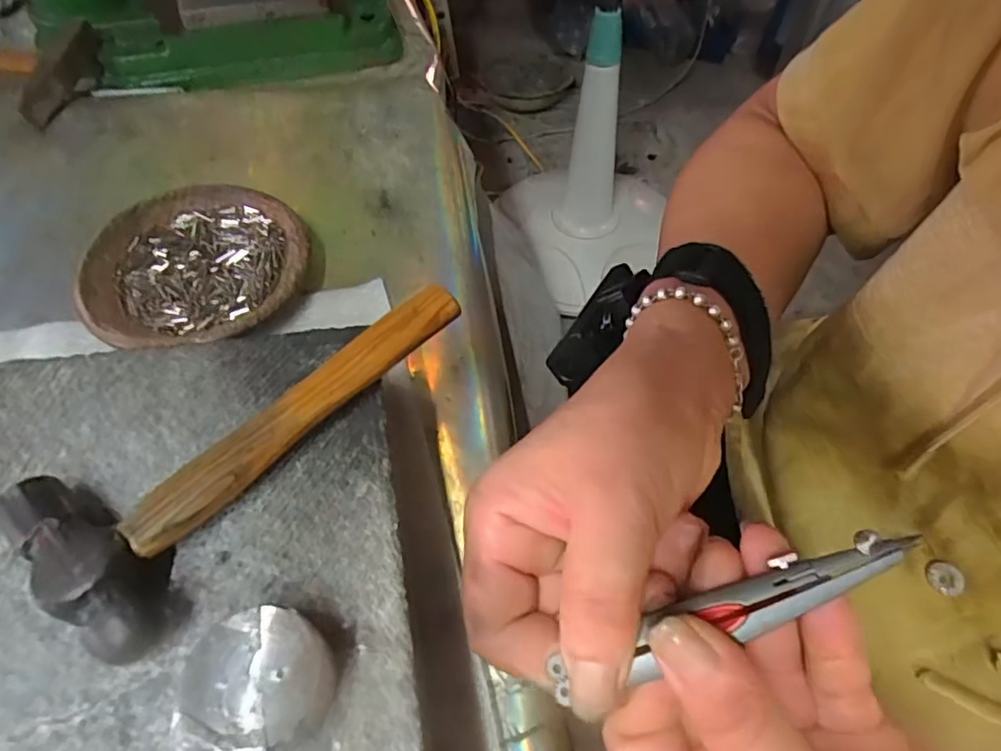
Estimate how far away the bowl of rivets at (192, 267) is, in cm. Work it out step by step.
Opposite edges: (76, 276), (310, 254)
Actual size ≈ 12.6 cm
Apparent size = √((310 - 76)² + (276 - 254)²) = 235 px
Focal length ≈ 590 px
Depth = focal length · actual size / apparent size = 590 · 12.6 / 235 = 31.6 cm
